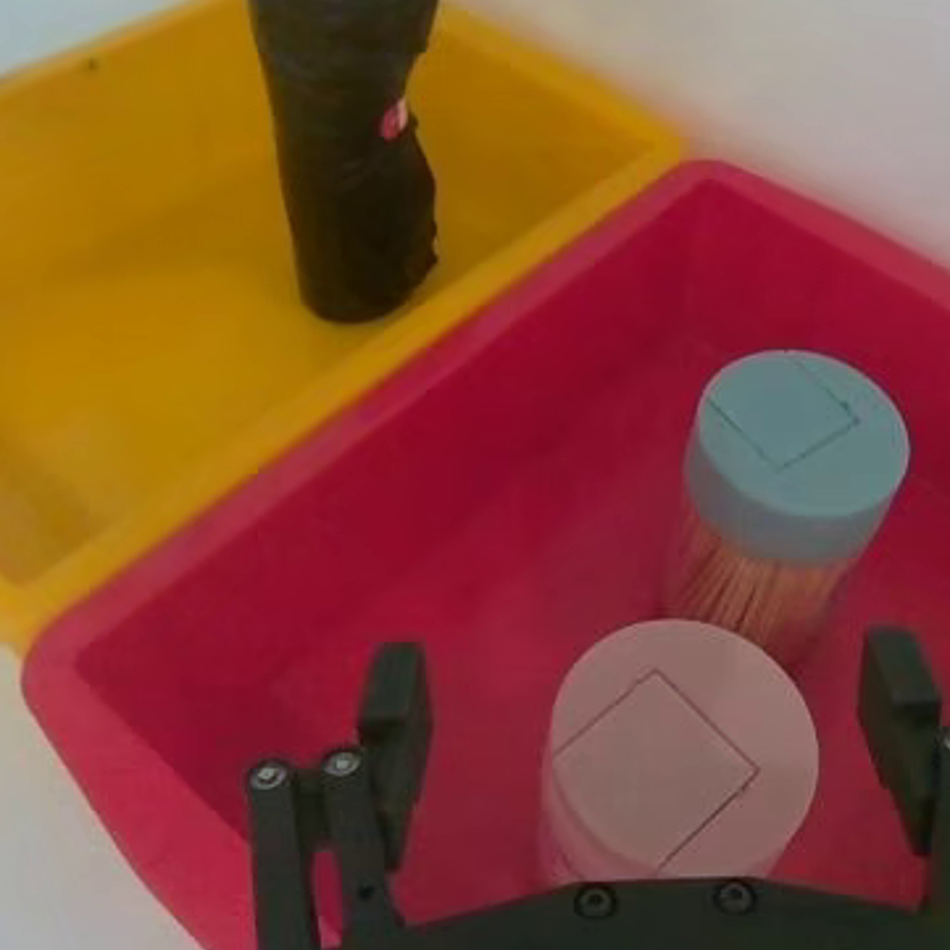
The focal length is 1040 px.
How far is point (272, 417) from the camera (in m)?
0.242
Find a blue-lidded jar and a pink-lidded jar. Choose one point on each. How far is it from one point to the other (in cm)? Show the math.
Blue-lidded jar: pixel (798, 456), depth ~ 22.8 cm
Pink-lidded jar: pixel (675, 751), depth ~ 18.3 cm
Gap across the image ~ 6.0 cm
Depth gap = 22.8 - 18.3 = 4.5 cm
Distance = sqrt(gap across the image**2 + depth gap**2) = sqrt(6.0**2 + 4.5**2) = 7.5 cm
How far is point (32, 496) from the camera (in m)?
0.308
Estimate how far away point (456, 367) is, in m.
0.259
